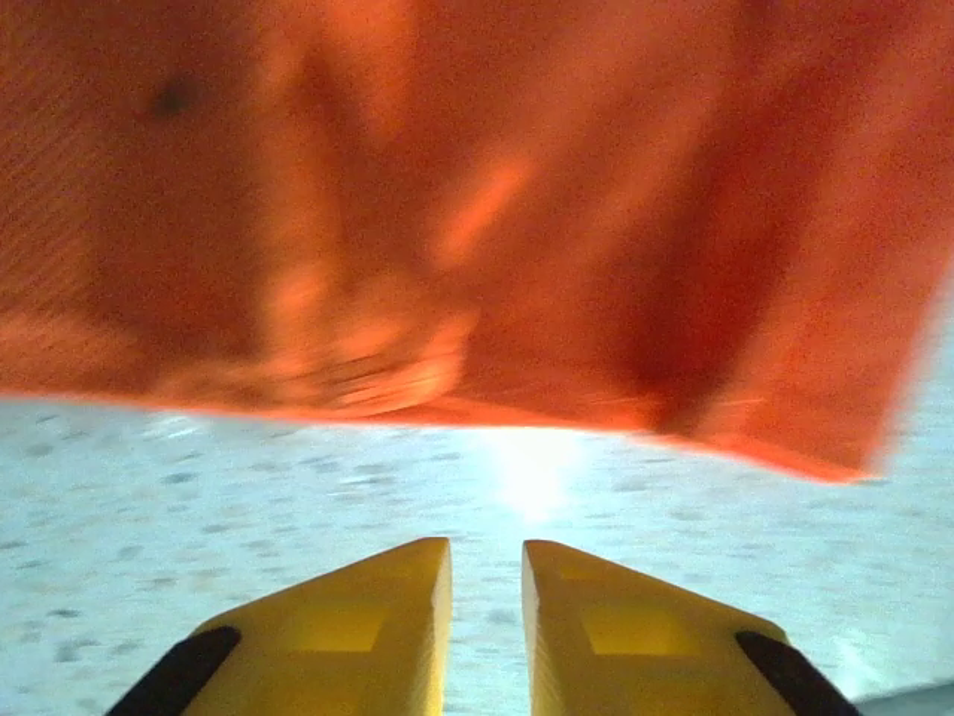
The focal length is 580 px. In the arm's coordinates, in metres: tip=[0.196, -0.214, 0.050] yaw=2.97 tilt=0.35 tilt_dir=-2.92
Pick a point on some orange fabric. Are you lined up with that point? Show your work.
Orange fabric: pixel (687, 205)
Spot straight below the gripper: (425, 449)
Offset right in the image ≈ 0.060 m
Offset up in the image ≈ 0.052 m
Image right, in the arm's axes = (cos(yaw), sin(yaw)) = (cos(2.97), sin(2.97)) = (-0.985, 0.171)
Image up, in the arm's axes = (-sin(yaw), cos(yaw)) = (-0.171, -0.985)
Move = offset right × image right + offset up × image up = 0.060 × (-0.985, 0.171) + 0.052 × (-0.171, -0.985) = (-0.068, -0.041) m
New position = tip + move = (0.196, -0.214) + (-0.068, -0.041) = (0.128, -0.255) m
Distance to move = √((-0.068)² + (-0.041)²) = 0.079 m
Lined up (within 0.02 m)? 0.079 ≥ 0.02, so no
